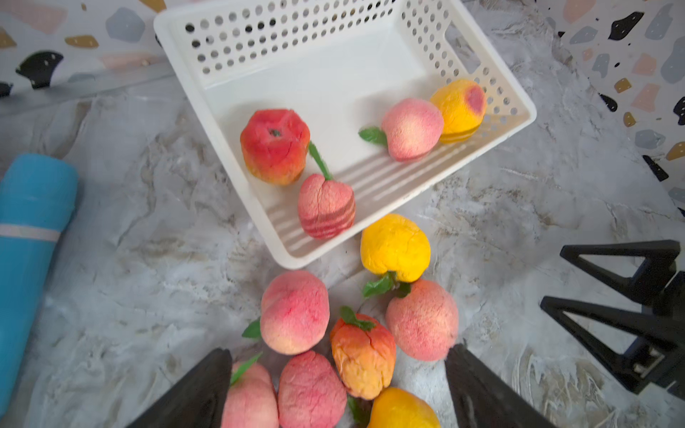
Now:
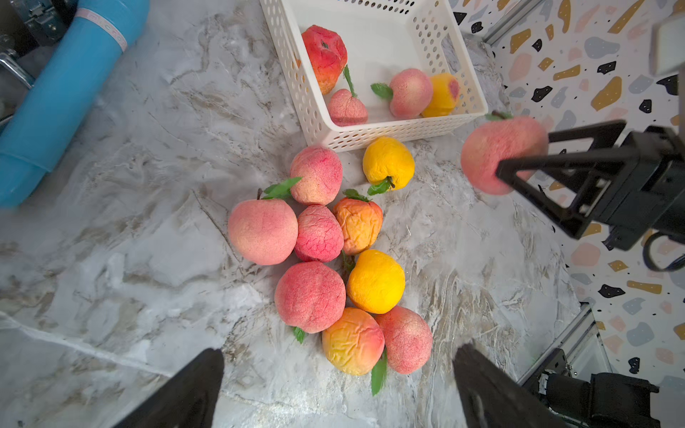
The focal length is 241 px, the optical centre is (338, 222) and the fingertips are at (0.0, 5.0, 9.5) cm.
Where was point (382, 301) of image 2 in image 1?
out of view
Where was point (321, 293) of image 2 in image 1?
out of view
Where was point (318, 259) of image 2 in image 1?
out of view
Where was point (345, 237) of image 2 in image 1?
[346, 389]
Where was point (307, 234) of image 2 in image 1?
[287, 420]
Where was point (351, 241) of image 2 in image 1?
[356, 392]
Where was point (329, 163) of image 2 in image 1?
[298, 311]
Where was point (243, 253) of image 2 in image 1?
out of view
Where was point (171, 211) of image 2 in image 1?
[138, 403]
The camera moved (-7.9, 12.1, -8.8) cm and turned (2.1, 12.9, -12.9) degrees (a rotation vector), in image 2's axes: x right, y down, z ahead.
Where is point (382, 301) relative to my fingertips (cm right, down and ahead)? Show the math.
Same point in image 1: out of view, so can't triangulate
Estimated depth ≈ 27.1 cm
Right of the camera ≈ 5.0 cm
Down from the camera ≈ 8.3 cm
From the fingertips = (right, down, depth) - fingertips = (5.0, 8.3, 27.1) - (0.0, 5.0, 9.5) = (5.0, 3.3, 17.6) cm
Would the fingertips close on that exact spot? no
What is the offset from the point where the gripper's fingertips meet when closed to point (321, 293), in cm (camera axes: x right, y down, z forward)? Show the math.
Same point in image 1: out of view, so can't triangulate
Estimated depth ≈ 23.7 cm
Right of the camera ≈ -1.7 cm
Down from the camera ≈ 6.5 cm
From the fingertips = (right, down, depth) - fingertips = (-1.7, 6.5, 23.7) - (0.0, 5.0, 9.5) = (-1.7, 1.5, 14.2) cm
Would the fingertips close on that exact spot? no
